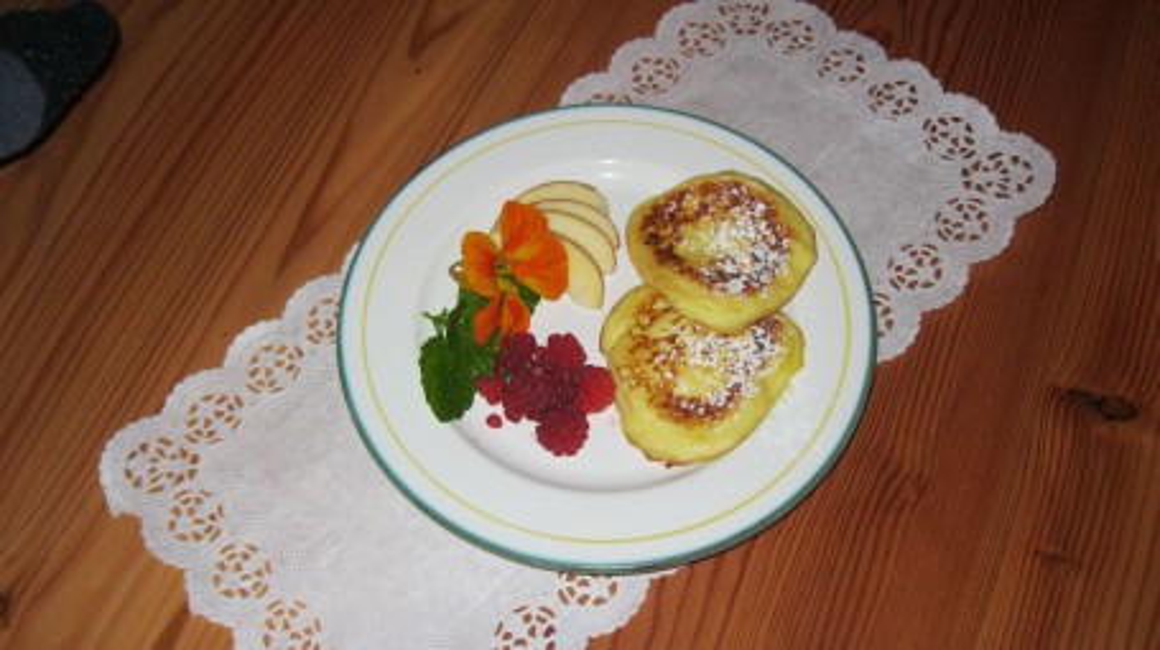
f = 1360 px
Camera-to-round white plate located at (605, 470) range? A rough figure will do.
Close to 0.64 meters.

How far is the orange nasturtium flower located at (513, 268) from me, looking through this camera? A rough figure will do.
0.67 meters.

How far back from the lens is point (223, 355)? A rough figure will do.
0.68 meters or so.

Depth of point (495, 284) from the viewer? A rough figure will do.
0.67 meters from the camera.

